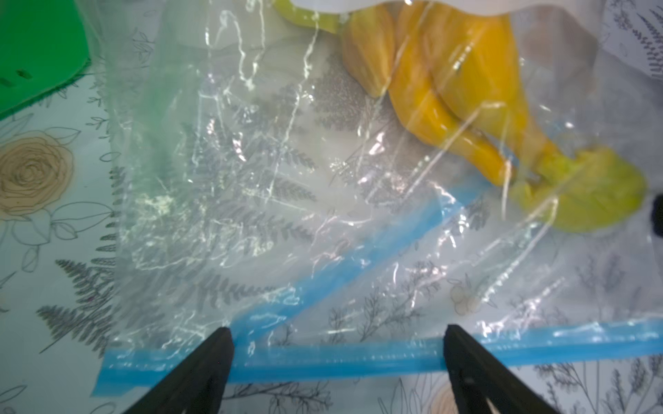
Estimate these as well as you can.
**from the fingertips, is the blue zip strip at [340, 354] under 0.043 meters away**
yep

